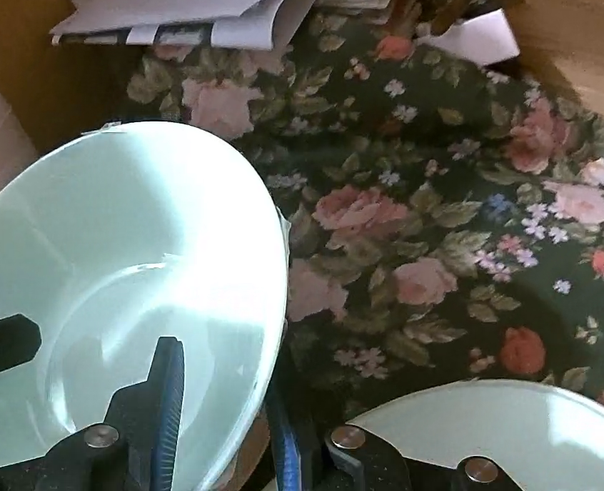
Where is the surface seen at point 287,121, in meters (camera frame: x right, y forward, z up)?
(-0.008, 0.293, 0.084)

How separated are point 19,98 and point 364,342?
12.52 inches

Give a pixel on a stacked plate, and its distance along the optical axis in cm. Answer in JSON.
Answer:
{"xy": [552, 459], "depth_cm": 14.4}

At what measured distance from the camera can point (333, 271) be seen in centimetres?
25.8

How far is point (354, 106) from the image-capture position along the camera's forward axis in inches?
10.90

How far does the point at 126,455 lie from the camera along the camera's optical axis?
2.78 inches

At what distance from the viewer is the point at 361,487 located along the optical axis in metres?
0.068

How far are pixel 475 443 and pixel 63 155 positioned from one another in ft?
0.647

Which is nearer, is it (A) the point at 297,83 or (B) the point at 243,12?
(B) the point at 243,12

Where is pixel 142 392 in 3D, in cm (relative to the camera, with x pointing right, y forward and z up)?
(-3.4, 8.8, -3.2)

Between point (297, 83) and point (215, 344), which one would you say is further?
point (297, 83)

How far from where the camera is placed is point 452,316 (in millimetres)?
226

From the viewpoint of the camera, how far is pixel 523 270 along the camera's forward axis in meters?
0.236

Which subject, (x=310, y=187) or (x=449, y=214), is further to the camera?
(x=310, y=187)

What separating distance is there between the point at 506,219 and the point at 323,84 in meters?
0.144

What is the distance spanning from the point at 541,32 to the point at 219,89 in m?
0.265

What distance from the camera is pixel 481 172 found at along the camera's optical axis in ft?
0.963

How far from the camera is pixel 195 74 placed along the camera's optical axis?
28.2 centimetres
